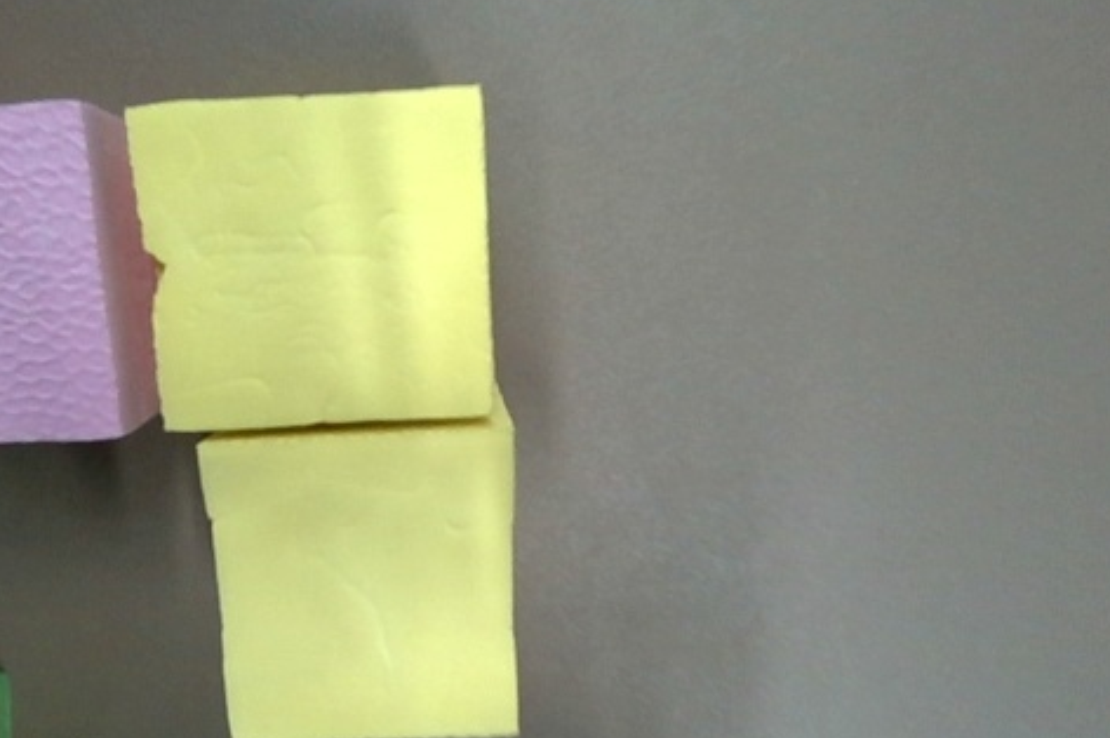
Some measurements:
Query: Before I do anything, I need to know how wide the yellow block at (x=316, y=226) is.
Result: Around 5.8 cm.
